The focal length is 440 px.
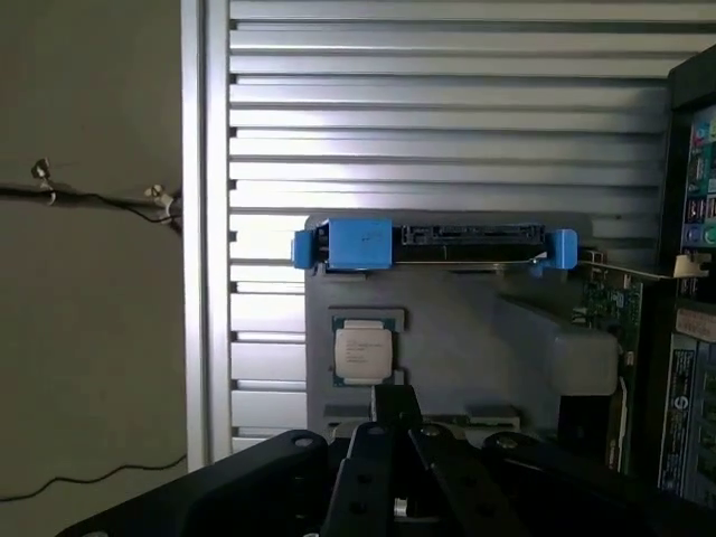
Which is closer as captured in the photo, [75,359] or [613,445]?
[613,445]

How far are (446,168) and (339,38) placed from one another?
12.4 cm

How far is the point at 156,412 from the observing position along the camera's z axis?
3.815 feet

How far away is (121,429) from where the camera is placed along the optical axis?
117.3cm

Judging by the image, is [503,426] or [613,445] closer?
[613,445]

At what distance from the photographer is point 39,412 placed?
1185mm

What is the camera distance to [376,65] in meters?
0.323

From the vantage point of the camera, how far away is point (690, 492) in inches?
12.52

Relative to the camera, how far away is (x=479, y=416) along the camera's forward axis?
32.2cm

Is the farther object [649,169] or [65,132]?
[65,132]

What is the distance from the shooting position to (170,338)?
1.144 metres

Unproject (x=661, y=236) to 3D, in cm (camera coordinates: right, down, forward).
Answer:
(21.7, -2.6, 31.0)

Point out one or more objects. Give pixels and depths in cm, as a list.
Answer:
- cpu (364, 350): 31.8 cm

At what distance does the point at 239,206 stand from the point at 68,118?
107.7cm

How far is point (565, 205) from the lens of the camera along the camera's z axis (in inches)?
12.97

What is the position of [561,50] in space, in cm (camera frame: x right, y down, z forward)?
(14.9, -16.3, 31.9)

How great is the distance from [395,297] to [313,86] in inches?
6.59

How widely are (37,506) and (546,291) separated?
1.495m
